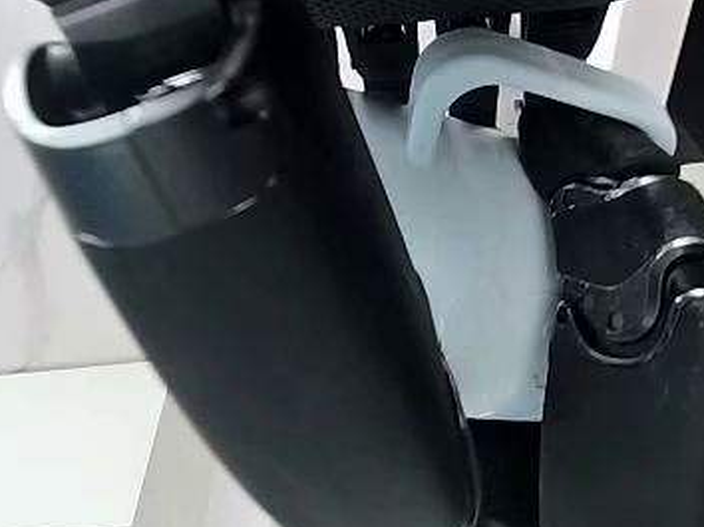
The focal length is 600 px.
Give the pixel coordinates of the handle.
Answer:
[529, 86]

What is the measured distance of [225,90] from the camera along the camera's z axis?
5.3 cm

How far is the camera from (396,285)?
71mm

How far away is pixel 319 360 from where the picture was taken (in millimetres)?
69

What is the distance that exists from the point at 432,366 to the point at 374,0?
48 millimetres

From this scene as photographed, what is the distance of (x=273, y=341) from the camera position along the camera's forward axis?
0.066 m

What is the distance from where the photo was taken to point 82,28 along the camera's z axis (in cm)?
5.4

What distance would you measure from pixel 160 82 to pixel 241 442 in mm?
44

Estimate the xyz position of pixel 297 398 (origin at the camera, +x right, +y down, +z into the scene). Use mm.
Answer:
(-6, 16, 72)

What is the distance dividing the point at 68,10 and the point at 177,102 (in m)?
0.013

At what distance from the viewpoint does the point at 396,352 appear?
0.074m

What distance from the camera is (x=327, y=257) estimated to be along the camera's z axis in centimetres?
6.4

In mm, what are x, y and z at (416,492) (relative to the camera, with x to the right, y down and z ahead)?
(10, 34, 91)

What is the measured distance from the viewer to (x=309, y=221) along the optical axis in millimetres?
61
